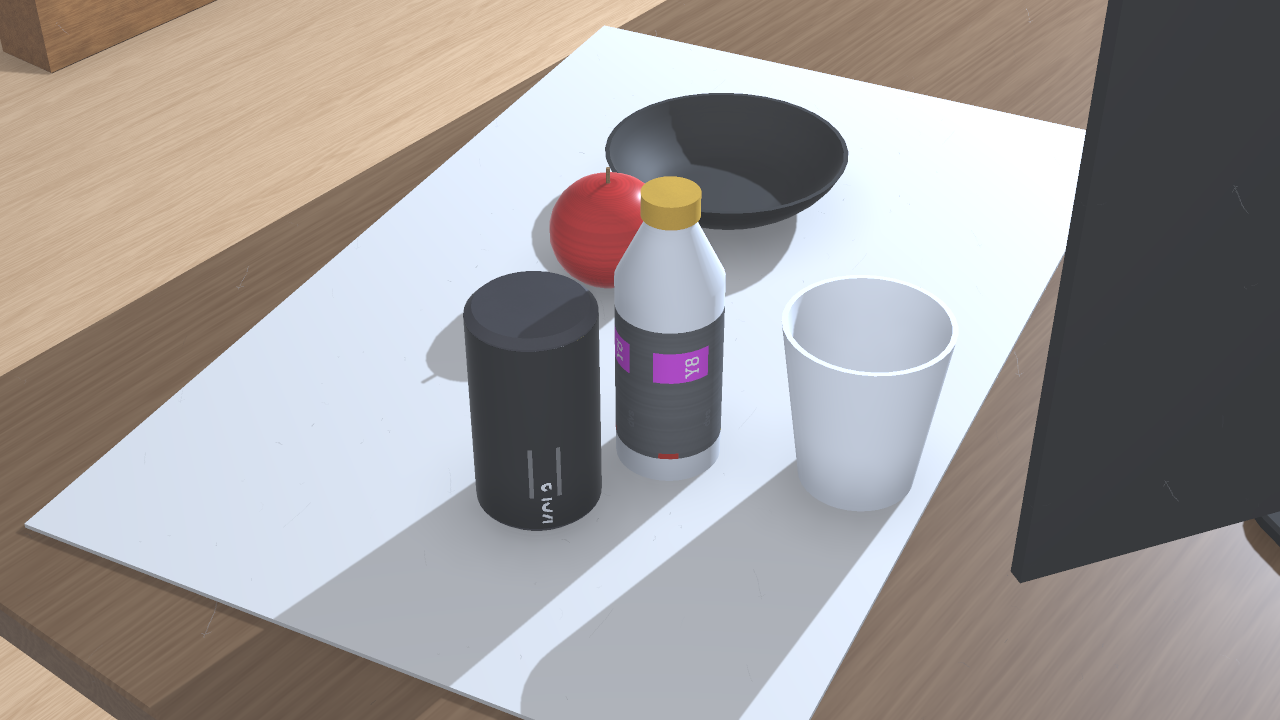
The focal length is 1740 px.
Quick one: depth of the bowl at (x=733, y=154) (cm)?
119.5 centimeters
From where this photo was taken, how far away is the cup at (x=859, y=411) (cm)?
85.5 centimeters
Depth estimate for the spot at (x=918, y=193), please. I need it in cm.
116.5 centimeters
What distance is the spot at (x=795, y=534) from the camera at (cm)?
89.2 centimeters
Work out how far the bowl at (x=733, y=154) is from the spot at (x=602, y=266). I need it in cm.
19.9 centimeters
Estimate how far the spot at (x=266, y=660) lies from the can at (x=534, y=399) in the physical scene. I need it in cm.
17.7 centimeters
